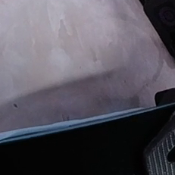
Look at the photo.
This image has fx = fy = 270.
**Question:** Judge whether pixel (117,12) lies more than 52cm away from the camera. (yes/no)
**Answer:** no

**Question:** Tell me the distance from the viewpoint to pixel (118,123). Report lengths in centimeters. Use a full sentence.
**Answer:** Pixel (118,123) lies at roughly 13.4cm from the camera.

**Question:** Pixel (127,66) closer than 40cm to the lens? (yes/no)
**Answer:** yes

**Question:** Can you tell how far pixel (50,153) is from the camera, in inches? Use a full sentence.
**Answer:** The z-distance from the camera to pixel (50,153) is 4.4in.

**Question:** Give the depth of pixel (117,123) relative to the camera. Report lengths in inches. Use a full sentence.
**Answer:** The distance between the lens and pixel (117,123) is 5.3in.

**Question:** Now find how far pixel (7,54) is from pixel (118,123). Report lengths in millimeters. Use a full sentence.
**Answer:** A straight line from pixel (118,123) to pixel (7,54) would be 67mm long.

